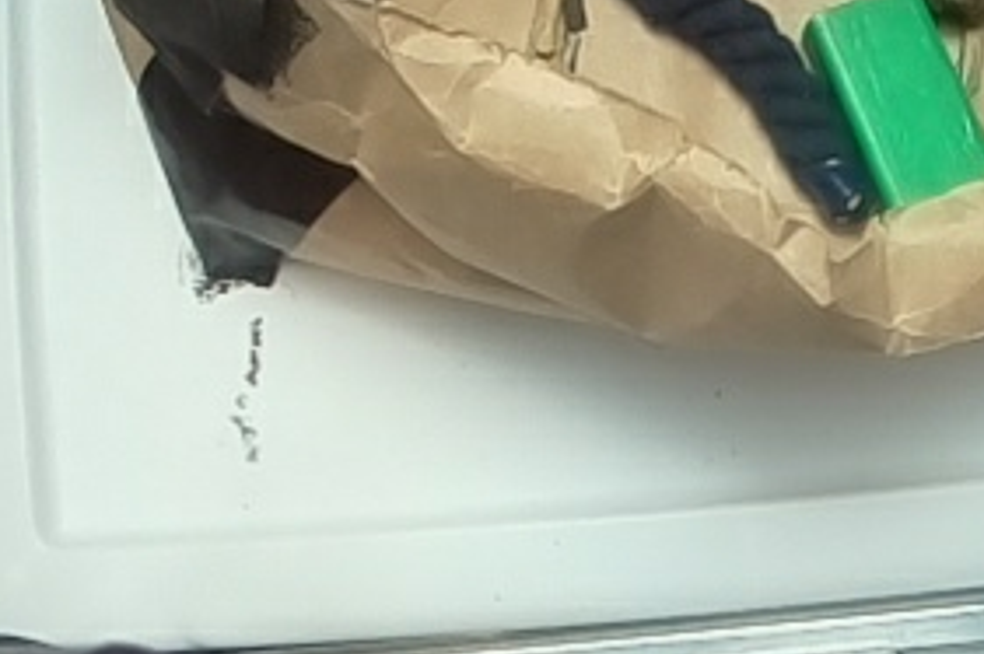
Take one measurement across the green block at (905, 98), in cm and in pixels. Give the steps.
Real size ≈ 2.9 cm
Opposite edges: (850, 125), (958, 74)
Size in the image = √((958 - 850)² + (125 - 74)²) = 119 px
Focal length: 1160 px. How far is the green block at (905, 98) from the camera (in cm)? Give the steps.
Depth = focal length · real size / size in the image = 1160 · 2.9 / 119 = 28.3 cm
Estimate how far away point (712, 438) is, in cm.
28.8
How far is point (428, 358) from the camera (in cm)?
29.1
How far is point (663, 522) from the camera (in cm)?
28.7
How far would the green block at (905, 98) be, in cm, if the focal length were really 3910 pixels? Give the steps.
Depth = focal length · real size / size in the image = 3910 · 2.9 / 119 = 95.3 cm
